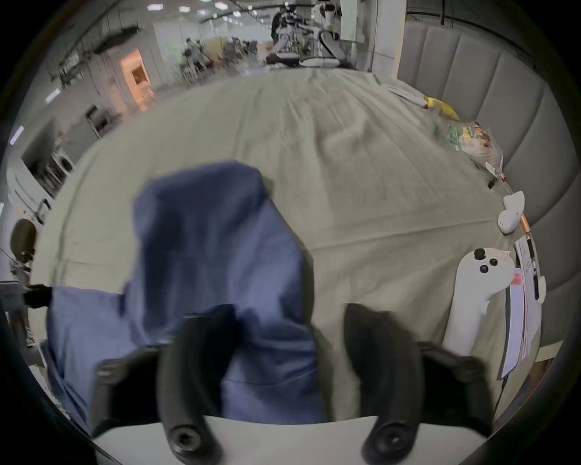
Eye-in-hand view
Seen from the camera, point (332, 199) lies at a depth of 0.152 metres.
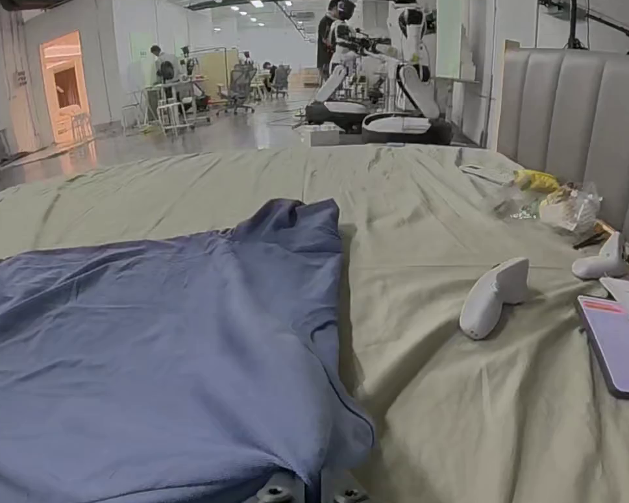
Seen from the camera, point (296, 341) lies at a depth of 0.278 metres.
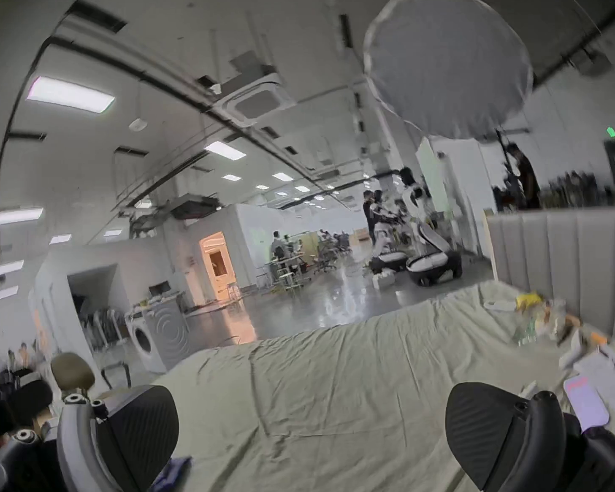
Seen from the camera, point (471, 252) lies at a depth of 3.396 metres.
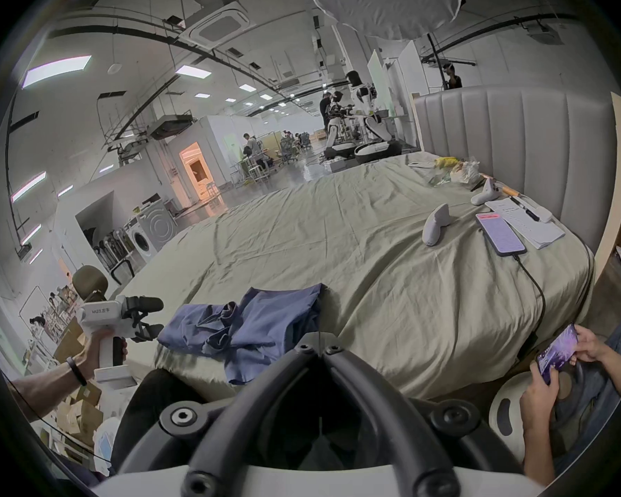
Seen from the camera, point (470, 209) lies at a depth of 0.413 metres.
